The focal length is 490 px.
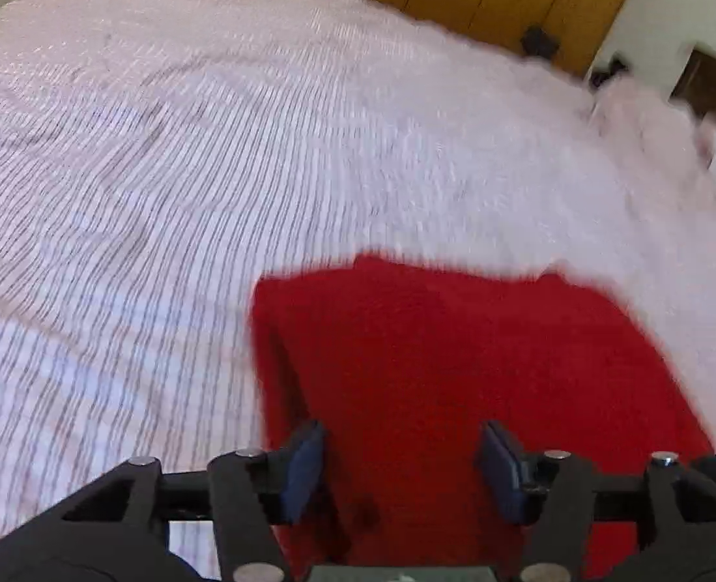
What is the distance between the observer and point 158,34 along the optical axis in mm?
623

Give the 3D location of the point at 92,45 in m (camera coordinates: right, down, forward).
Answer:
(-0.370, -0.338, 0.533)

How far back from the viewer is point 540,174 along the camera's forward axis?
24.91 inches

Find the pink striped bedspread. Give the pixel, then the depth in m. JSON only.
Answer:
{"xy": [111, 203], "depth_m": 0.322}

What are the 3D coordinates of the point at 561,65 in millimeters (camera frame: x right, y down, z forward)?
(1196, -1390, 2542)

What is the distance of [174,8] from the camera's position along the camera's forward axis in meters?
0.765

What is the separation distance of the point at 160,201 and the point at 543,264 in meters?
0.349

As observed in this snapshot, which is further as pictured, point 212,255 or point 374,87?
point 374,87

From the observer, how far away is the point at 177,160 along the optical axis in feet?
1.269

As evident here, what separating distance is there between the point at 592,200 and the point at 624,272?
17.7 centimetres

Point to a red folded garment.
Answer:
(470, 377)

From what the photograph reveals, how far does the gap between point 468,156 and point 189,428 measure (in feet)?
1.630

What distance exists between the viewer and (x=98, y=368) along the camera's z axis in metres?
0.217

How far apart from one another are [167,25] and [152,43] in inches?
4.89

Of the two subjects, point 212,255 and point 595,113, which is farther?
point 595,113

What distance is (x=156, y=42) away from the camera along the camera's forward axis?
588mm

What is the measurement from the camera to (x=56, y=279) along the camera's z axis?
0.254m

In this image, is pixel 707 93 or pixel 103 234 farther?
pixel 707 93

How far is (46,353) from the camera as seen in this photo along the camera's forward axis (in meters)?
0.212
